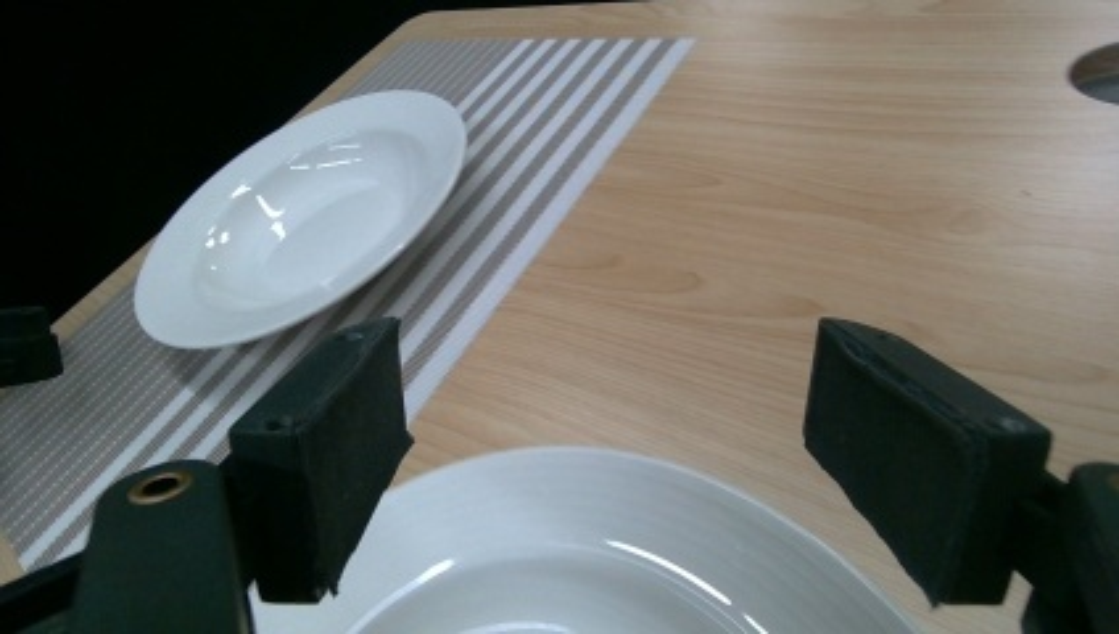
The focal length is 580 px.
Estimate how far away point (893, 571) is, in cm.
16.2
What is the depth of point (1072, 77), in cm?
25.5
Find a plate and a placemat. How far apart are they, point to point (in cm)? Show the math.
Plate: pixel (315, 204), depth ≈ 38.2 cm
Placemat: pixel (141, 405), depth ≈ 31.7 cm
Difference across the image ≈ 14.2 cm
Depth difference = 38.2 − 31.7 = 6.5 cm
Straight-line distance = √(difference across the image² + depth difference²) = √(14.2² + 6.5²) = 15.6 cm
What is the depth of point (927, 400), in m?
0.069
